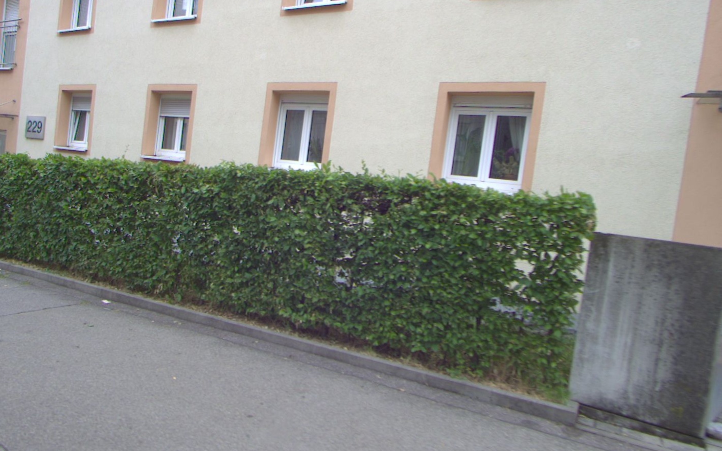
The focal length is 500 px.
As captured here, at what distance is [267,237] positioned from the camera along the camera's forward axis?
5078mm

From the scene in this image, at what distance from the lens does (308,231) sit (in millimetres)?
4803

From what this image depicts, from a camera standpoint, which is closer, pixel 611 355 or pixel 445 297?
pixel 611 355

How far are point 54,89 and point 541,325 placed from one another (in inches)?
460

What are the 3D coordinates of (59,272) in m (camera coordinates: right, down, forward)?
(-4.28, 0.64, 6.84)

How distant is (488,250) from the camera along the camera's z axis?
4.09 m

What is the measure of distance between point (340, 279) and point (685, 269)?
2.78 metres

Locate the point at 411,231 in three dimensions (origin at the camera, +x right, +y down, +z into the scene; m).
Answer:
(0.43, 0.05, 4.38)

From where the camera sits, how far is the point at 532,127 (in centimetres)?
663

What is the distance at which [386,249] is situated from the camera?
444cm

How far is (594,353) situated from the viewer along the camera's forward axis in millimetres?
3860

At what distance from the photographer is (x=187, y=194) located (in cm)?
569

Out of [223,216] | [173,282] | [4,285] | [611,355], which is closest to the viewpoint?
[611,355]

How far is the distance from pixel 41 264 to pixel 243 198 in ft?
13.6

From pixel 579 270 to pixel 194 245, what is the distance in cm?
380

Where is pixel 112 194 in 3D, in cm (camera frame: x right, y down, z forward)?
(-308, -37, 603)

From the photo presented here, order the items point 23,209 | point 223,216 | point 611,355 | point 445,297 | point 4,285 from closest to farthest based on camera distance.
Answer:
point 611,355 < point 445,297 < point 223,216 < point 4,285 < point 23,209

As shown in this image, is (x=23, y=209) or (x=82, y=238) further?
(x=23, y=209)

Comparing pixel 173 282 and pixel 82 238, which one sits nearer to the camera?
pixel 173 282

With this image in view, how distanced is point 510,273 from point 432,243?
2.15 ft

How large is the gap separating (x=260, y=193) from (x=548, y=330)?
2.87 metres

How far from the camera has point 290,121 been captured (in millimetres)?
8899

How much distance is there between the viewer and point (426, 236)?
4.32 m
